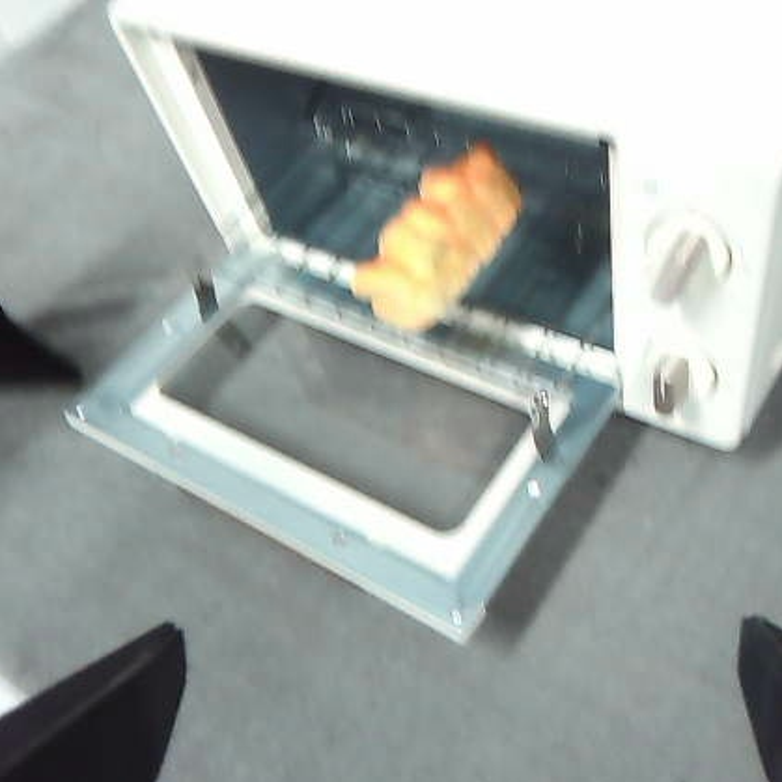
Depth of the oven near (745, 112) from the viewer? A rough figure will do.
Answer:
around 31 centimeters
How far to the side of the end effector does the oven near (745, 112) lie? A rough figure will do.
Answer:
right: 11 centimeters
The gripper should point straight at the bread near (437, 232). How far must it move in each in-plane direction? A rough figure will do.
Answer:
left: 1 centimeter, then up: 2 centimeters
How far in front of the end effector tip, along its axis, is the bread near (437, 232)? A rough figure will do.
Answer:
around 33 centimeters
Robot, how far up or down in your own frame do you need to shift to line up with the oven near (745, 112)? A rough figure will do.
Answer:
up: 7 centimeters
